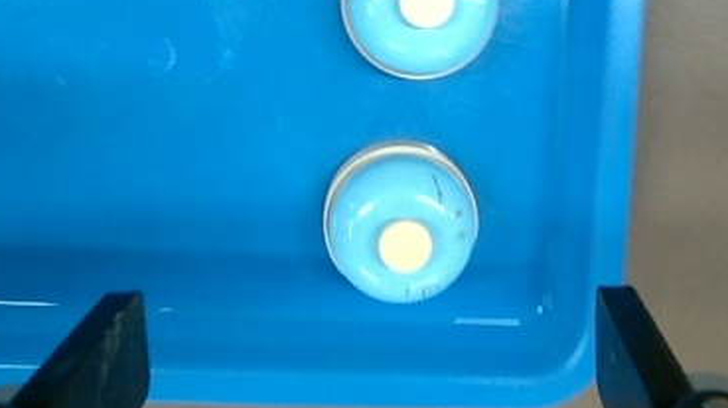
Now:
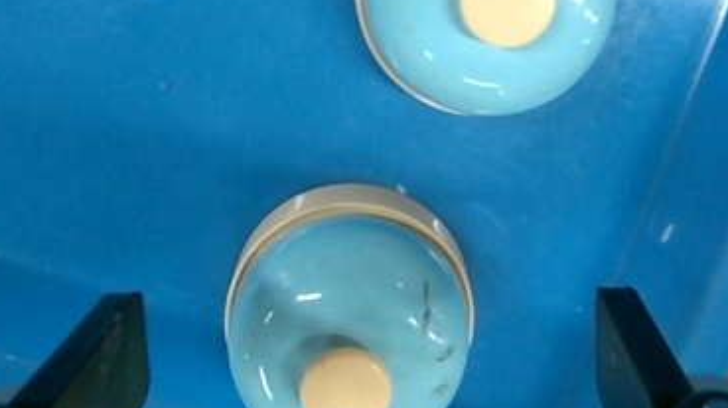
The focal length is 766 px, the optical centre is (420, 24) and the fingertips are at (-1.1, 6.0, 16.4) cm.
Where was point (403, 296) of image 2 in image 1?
[422, 188]
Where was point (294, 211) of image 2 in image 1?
[349, 165]
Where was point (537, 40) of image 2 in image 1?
[452, 20]
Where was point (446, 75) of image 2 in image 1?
[411, 57]
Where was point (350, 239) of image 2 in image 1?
[383, 169]
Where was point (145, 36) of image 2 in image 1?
[233, 89]
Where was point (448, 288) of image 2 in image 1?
[449, 178]
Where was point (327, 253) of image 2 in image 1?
[373, 180]
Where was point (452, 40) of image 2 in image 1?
[406, 34]
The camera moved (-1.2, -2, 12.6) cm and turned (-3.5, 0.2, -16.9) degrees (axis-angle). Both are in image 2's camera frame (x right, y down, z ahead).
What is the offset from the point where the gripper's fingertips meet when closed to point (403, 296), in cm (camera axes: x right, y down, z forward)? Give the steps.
Match in image 1: (422, 188)
Lens distortion: small
With the camera's turn undone = (422, 188) rotated by (3.5, -0.2, 16.9) degrees = (379, 134)
Parallax in y = 134 − 296 = -162 px
Pixels from centre = 134 − 24 = 110 px
Depth = (focal length × move down − pixels from centre × move ahead) ÷ parallax = (766 × (-2) − 110 × 12.6) ÷ (-162) = (-1532 − 1386) ÷ (-162) = -2918 ÷ (-162) = 18.0 cm
Right of the camera = (x − centre x) × depth ÷ focal length = (403 − 420) × 18.0 ÷ 766 = -0.4 cm
Down from the camera = (y − centre y) × depth ÷ focal length = (296 − 24) × 18.0 ÷ 766 = 6.4 cm
From the fingertips = (right, down, depth) − fingertips = (-0.4, 6.4, 18.0) − (-1.1, 6.0, 16.4) = (0.7, 0.4, 1.6) cm
Would closing now pinch that exact spot? no
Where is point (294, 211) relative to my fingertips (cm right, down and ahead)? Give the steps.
Match in image 1: (349, 165)
Lens distortion: small
With the camera's turn undone = (349, 165) rotated by (3.5, -0.2, 16.9) degrees = (316, 91)
Parallax in y = 91 − 211 = -120 px
Pixels from centre = 91 − 24 = 67 px
Depth = (focal length × move down − pixels from centre × move ahead) ÷ parallax = (766 × (-2) − 67 × 12.6) ÷ (-120) = (-1532 − 844.2) ÷ (-120) = -2376.2 ÷ (-120) = 19.8 cm
Right of the camera = (x − centre x) × depth ÷ focal length = (294 − 420) × 19.8 ÷ 766 = -3.3 cm
Down from the camera = (y − centre y) × depth ÷ focal length = (211 − 24) × 19.8 ÷ 766 = 4.8 cm
From the fingertips = (right, down, depth) − fingertips = (-3.3, 4.8, 19.8) − (-1.1, 6.0, 16.4) = (-2.2, -1.2, 3.4) cm
Would closing now pinch that exact spot? no
